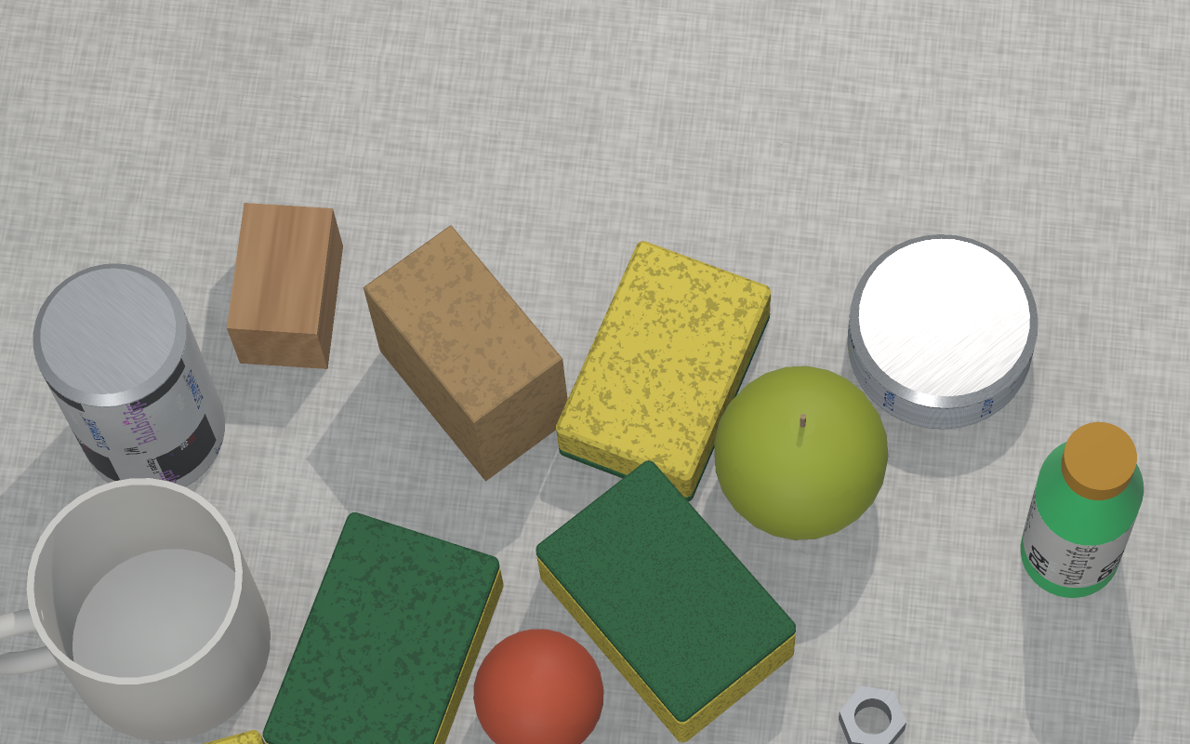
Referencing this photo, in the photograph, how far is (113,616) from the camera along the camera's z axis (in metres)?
1.441

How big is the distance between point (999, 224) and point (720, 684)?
27.2cm

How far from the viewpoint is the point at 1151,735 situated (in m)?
1.408

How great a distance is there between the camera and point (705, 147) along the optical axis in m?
1.520

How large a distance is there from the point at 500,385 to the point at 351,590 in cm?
11.2

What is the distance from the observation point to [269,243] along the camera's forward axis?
146.3 cm

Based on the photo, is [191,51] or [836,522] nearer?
[836,522]

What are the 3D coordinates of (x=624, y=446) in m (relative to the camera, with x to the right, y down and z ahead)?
(0.013, 0.033, 1.432)

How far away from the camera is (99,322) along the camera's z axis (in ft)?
4.481

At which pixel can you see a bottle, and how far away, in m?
(1082, 511), 1.342 m

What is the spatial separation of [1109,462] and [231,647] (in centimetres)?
37.8

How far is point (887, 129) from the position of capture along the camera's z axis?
1520 mm

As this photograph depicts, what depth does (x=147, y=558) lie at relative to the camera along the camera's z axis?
145.1 cm

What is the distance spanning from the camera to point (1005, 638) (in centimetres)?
142.6

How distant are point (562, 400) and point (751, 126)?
0.176 m

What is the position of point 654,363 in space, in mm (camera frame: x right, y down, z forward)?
(27, -4, 1446)

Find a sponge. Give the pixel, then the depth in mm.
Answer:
(666, 601), 1396 mm

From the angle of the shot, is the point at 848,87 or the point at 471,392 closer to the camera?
the point at 471,392

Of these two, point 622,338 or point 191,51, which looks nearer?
point 622,338
